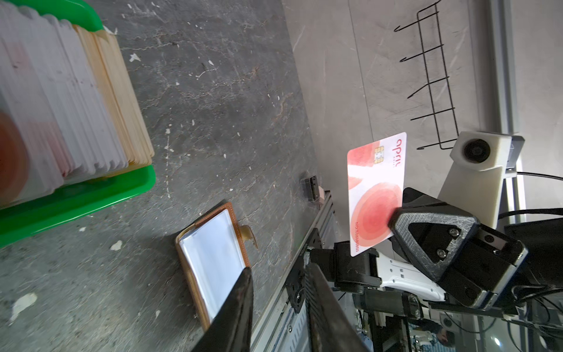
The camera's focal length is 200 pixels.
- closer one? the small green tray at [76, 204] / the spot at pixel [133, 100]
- That would be the small green tray at [76, 204].
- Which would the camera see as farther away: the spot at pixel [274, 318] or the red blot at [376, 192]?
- The spot at pixel [274, 318], by depth.
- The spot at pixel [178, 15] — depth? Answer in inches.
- 10.0 inches, roughly.
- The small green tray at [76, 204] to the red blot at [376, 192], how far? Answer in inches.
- Straight line: 7.9 inches.
